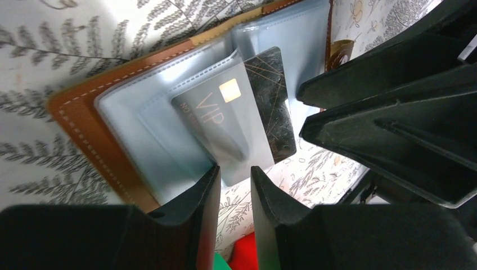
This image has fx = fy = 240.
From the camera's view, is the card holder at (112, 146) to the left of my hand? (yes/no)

yes

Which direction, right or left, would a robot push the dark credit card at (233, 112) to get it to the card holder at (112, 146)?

left

